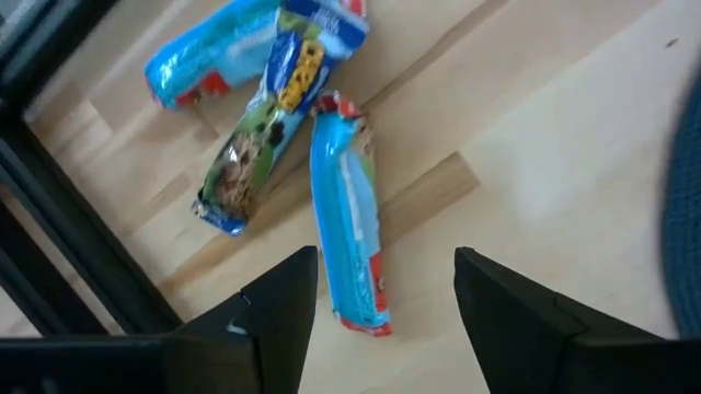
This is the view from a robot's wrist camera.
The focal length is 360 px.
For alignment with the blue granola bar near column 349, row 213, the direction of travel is left.
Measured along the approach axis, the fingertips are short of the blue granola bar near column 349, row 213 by 0.064 m.
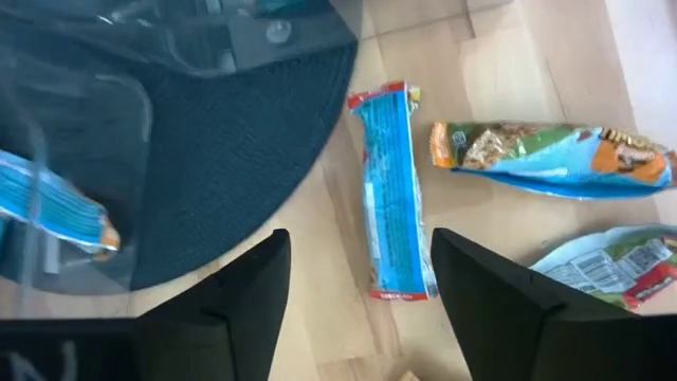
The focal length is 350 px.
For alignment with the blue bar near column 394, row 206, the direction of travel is right.
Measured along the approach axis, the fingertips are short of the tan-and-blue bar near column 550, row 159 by 0.080 m.
